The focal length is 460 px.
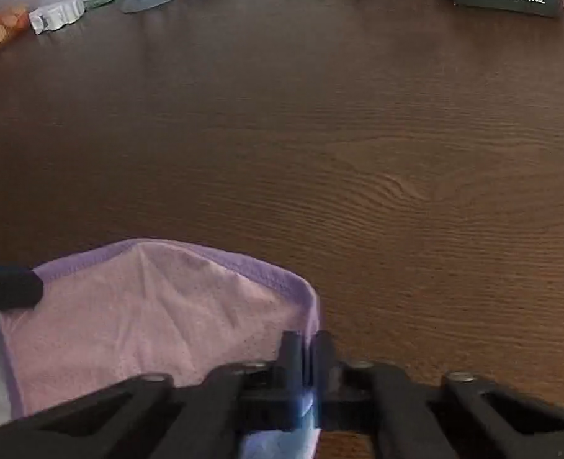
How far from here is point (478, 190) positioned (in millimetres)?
204

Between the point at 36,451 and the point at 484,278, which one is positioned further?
the point at 484,278

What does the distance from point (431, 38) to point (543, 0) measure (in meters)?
0.127

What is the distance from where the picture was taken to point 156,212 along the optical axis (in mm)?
234

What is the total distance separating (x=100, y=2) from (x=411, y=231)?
2.001ft

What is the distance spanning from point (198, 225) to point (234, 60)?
0.589ft

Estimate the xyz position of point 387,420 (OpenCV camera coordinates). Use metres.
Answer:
(0.018, 0.033, 0.073)

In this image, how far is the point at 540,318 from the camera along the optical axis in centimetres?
15.4

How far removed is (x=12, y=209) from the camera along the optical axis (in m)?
0.267

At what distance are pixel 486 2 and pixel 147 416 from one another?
415 mm

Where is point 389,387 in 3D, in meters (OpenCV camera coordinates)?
(0.021, 0.032, 0.087)

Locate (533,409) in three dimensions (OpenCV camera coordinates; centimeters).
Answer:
(4.4, 3.2, 6.8)

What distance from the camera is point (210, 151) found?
0.263 metres

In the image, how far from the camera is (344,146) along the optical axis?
0.243 m

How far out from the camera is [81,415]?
7.2 cm

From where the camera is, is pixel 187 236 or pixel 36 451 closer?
pixel 36 451

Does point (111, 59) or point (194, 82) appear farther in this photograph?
point (111, 59)

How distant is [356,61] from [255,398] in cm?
27.3

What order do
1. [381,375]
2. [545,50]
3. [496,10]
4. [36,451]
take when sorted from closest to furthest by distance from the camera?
[36,451] → [381,375] → [545,50] → [496,10]

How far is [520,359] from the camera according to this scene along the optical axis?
0.145 meters

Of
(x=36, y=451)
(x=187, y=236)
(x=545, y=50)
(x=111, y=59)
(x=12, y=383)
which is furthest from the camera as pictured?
(x=111, y=59)

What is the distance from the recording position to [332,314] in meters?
0.174

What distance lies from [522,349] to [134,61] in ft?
1.252
